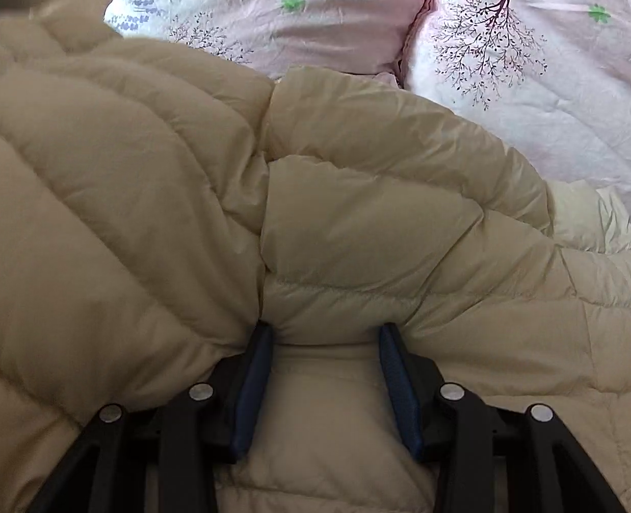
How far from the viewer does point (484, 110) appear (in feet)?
0.838

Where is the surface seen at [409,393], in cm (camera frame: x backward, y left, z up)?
(-7.4, -2.4, -3.6)

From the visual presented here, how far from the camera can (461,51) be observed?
0.786 ft

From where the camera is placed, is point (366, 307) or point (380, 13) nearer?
point (366, 307)

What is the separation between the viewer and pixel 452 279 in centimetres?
10.9

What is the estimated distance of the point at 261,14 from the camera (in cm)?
23.3

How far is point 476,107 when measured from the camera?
25.8 centimetres

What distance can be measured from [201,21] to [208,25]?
0.011 m

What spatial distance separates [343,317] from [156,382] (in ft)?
0.213

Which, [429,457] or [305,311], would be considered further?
[305,311]

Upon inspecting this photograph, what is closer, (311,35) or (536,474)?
(536,474)

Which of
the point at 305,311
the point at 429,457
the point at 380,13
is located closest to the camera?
the point at 429,457

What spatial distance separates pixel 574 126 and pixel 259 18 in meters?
0.331

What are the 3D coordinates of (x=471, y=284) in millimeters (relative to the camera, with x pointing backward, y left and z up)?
(-109, -59, -11)

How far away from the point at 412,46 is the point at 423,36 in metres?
0.019

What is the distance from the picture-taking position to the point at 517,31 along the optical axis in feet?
0.645

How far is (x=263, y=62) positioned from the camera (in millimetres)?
255

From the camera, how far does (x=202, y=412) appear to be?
6.5 centimetres

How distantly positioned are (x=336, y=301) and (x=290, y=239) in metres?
0.027

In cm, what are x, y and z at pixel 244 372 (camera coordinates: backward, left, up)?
(-7.9, 1.9, -3.1)

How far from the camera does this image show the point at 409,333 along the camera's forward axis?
109mm

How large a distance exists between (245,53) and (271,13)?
0.160ft

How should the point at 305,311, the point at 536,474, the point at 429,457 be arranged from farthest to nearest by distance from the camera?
the point at 305,311, the point at 429,457, the point at 536,474
